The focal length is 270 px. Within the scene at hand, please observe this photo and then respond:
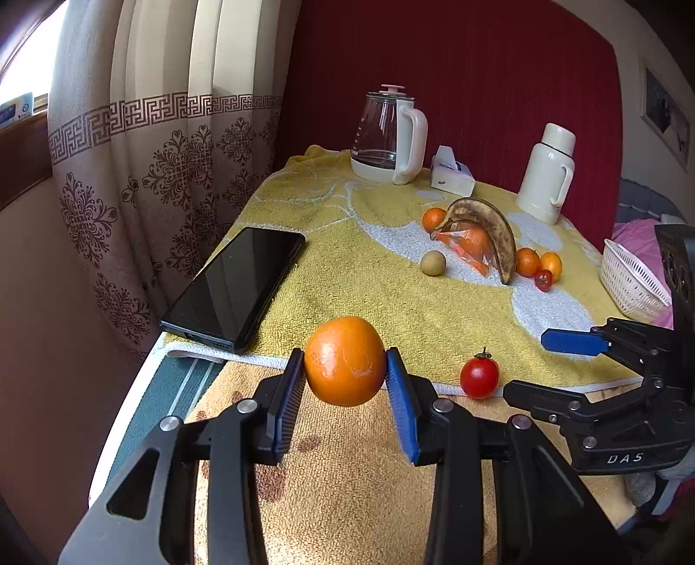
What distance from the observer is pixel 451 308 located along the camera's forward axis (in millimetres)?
234

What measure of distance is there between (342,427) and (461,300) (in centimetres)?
17.3

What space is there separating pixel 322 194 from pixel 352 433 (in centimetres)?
35.7

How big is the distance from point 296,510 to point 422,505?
65 millimetres

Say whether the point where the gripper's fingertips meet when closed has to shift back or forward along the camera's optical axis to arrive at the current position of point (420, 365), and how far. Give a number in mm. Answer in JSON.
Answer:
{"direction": "forward", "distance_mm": 51}

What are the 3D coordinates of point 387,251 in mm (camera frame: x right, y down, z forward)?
(49, -40, 303)

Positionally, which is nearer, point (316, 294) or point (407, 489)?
point (407, 489)

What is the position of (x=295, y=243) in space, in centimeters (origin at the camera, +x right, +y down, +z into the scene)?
(-5.2, -4.5, 27.3)

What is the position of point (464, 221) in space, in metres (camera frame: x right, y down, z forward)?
(0.145, -0.078, 0.295)

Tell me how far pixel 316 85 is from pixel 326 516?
125.7 centimetres

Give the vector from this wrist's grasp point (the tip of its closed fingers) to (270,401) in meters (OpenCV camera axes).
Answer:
(-0.024, 0.003, -0.051)

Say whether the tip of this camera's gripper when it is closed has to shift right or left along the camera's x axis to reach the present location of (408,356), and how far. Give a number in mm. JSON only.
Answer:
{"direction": "right", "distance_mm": 47}

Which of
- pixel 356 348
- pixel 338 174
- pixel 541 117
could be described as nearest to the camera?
pixel 356 348

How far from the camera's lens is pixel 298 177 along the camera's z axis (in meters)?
0.45

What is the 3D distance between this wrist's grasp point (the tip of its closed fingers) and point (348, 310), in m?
0.09

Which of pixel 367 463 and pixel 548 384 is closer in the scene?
pixel 367 463

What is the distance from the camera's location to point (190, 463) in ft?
0.19

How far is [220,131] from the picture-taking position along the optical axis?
592 mm

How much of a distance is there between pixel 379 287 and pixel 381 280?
0.01m

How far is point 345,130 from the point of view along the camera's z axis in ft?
3.22

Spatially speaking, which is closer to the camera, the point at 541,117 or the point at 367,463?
the point at 367,463

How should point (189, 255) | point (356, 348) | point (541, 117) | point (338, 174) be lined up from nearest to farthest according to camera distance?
1. point (356, 348)
2. point (189, 255)
3. point (338, 174)
4. point (541, 117)

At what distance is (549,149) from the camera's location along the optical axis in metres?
0.42

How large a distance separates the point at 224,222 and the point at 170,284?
1.254ft

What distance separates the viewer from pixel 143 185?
32.4 cm

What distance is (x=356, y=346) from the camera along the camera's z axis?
107mm

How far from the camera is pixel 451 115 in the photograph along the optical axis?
0.87 m
